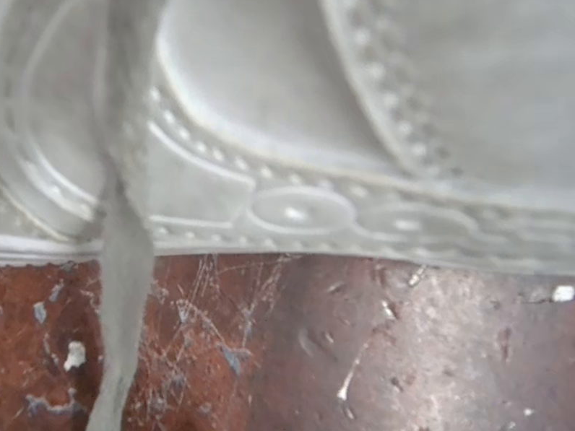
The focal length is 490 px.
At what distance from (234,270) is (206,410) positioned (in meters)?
0.031

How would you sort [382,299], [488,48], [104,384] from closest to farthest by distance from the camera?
1. [488,48]
2. [104,384]
3. [382,299]

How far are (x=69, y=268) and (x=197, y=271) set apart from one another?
3.1cm

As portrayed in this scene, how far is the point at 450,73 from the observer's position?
0.136 ft

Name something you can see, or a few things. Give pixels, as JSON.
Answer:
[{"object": "flat white lace", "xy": [115, 298]}]

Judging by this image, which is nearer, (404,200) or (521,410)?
(404,200)

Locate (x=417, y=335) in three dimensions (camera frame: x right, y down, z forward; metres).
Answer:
(0.028, 0.026, 0.125)

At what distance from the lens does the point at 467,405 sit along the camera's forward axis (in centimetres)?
12.6

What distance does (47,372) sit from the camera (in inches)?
4.12

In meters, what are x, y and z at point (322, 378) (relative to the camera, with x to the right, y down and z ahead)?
(0.007, 0.035, 0.119)

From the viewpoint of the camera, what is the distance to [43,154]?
2.18 inches

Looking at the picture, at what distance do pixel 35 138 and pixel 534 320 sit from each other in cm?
11.8

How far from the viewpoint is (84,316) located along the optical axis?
107 millimetres

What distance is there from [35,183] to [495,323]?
0.357 ft

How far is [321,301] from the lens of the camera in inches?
4.73

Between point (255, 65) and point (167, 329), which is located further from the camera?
point (167, 329)

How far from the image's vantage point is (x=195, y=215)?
60 mm

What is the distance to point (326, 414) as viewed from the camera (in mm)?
119
